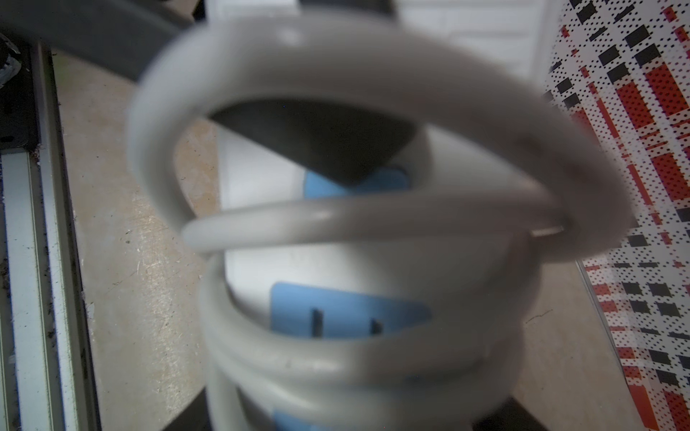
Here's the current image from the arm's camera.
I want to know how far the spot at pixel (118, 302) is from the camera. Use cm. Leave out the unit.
25.9
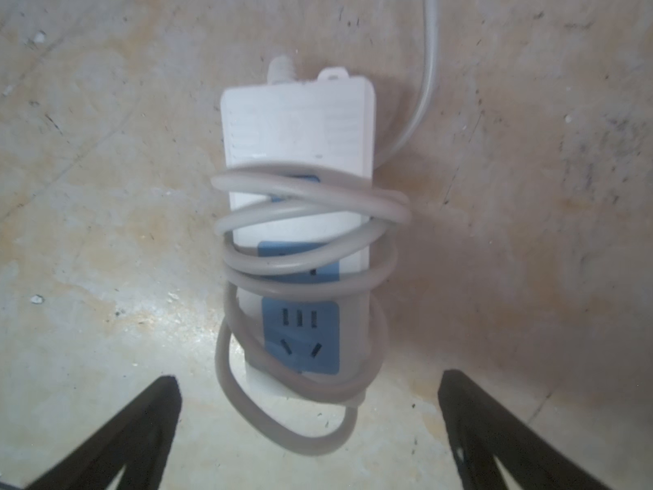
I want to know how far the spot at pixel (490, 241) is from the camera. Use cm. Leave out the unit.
17.3
